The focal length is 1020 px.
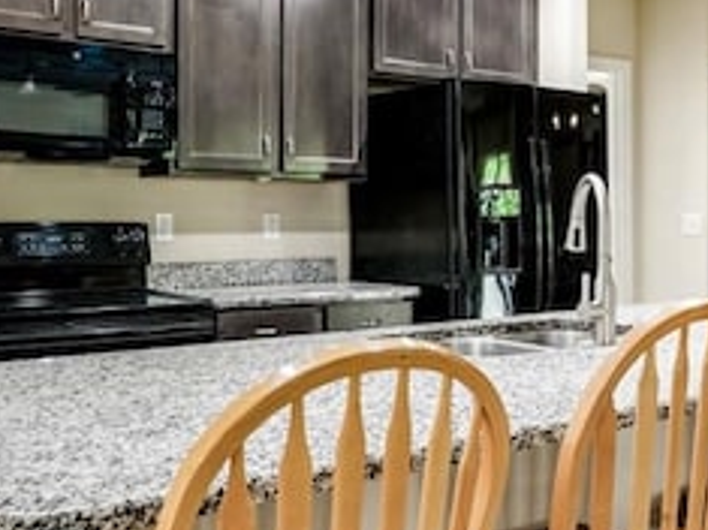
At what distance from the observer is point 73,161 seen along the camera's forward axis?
3.68 m

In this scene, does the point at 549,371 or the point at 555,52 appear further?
the point at 555,52

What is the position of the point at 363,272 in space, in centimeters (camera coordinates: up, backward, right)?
(-3, -464, 5)

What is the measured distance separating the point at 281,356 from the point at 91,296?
6.08 ft

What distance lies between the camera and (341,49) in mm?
4219

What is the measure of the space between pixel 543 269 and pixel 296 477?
3.47 metres

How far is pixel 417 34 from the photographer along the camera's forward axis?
4.42 meters

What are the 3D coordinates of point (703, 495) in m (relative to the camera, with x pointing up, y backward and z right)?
(-0.33, -1.47, 0.50)

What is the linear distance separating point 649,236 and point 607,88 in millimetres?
888

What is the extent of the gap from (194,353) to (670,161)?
13.7 ft

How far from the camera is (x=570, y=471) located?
132 cm

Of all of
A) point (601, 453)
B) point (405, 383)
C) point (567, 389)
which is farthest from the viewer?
point (567, 389)

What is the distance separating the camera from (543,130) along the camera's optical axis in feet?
14.5

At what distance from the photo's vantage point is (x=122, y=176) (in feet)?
13.5

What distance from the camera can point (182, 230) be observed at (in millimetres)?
4276

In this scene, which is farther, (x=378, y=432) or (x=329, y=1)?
(x=329, y=1)

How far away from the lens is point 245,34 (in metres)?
3.98

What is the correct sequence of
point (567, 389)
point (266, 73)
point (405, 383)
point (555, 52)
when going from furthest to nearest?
point (555, 52) → point (266, 73) → point (567, 389) → point (405, 383)

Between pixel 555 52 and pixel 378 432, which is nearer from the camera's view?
pixel 378 432

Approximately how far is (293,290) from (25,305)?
109 cm

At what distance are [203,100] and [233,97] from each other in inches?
5.0

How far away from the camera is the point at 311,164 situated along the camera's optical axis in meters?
4.18

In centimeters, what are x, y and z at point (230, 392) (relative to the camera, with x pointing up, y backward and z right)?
(-21, -176, -21)
